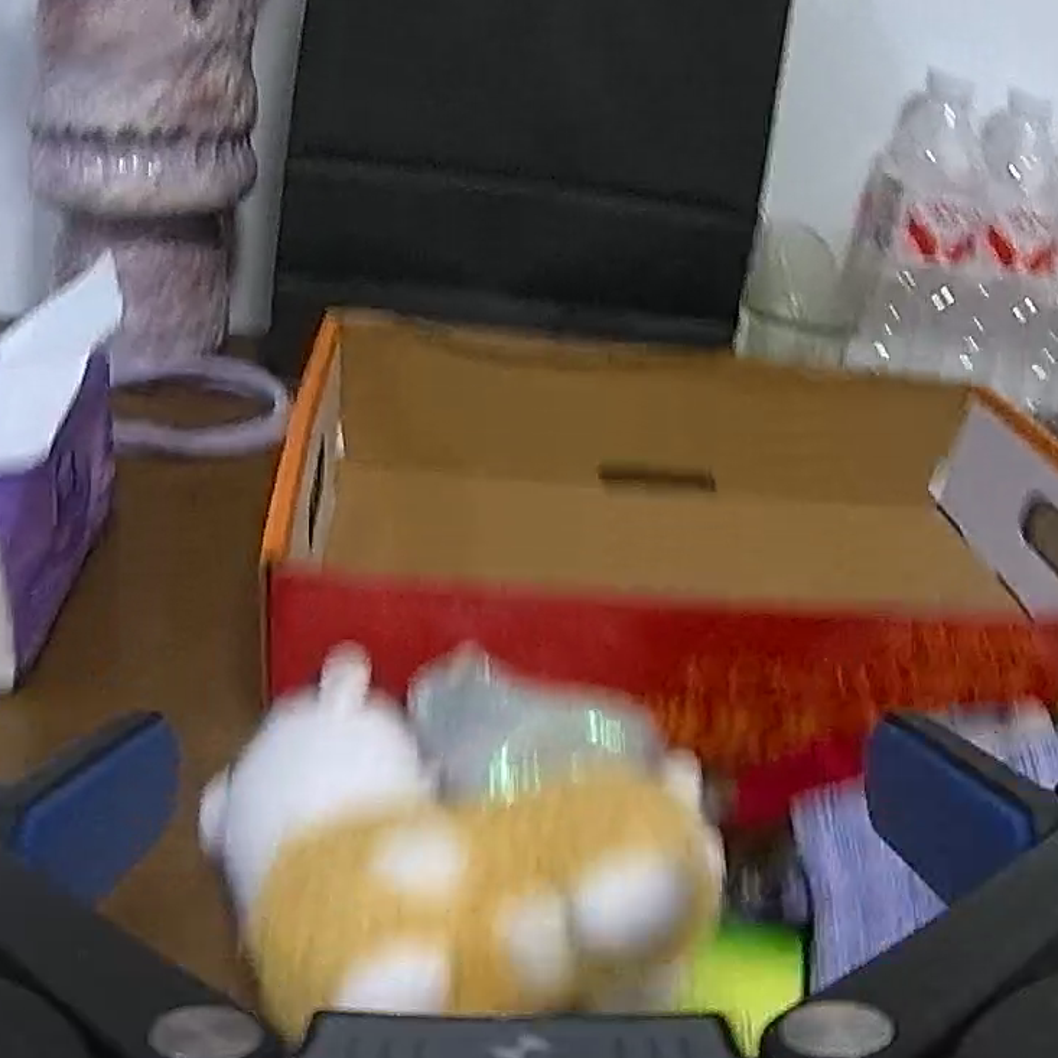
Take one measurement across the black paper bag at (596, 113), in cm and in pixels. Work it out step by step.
Real size ≈ 24.9 cm
Edges: (297, 72), (768, 137)
Apparent size = √((768 - 297)² + (137 - 72)²) = 475 px
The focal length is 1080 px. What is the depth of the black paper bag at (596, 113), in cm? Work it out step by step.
Distance = focal length · real size / apparent size = 1080 · 24.9 / 475 = 56.6 cm
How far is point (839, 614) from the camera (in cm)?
30.0
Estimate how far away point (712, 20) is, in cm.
52.7
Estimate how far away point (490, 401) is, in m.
0.509
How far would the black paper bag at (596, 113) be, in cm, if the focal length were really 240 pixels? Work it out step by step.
Distance = focal length · real size / apparent size = 240 · 24.9 / 475 = 12.6 cm
